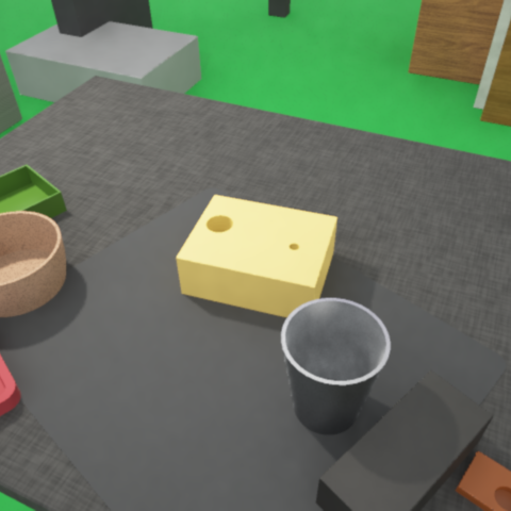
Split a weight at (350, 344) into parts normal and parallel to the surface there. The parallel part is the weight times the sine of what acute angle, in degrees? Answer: 82
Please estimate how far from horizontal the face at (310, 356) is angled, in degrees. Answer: 82
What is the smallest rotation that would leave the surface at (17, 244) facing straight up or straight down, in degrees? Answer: 76
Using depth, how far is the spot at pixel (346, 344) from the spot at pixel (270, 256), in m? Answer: 0.131
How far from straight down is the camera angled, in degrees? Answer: 47
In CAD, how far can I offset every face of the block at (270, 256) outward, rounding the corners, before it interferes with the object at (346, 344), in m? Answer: 0.059
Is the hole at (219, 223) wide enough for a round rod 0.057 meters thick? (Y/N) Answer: N
